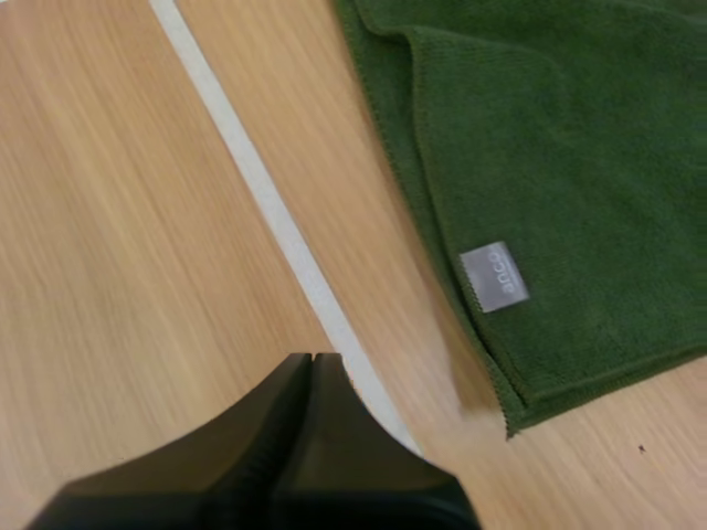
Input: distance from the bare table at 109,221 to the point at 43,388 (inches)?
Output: Estimated: 3.2 inches.
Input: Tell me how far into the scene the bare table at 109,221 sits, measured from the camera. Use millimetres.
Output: Roughly 209 millimetres from the viewpoint.
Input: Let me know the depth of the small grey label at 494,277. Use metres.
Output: The small grey label at 494,277 sits about 0.214 metres away.
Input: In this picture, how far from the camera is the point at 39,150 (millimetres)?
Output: I'd estimate 213 millimetres.
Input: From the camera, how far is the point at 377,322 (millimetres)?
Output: Approximately 214 millimetres.
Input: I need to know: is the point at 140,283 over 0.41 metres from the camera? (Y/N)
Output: N
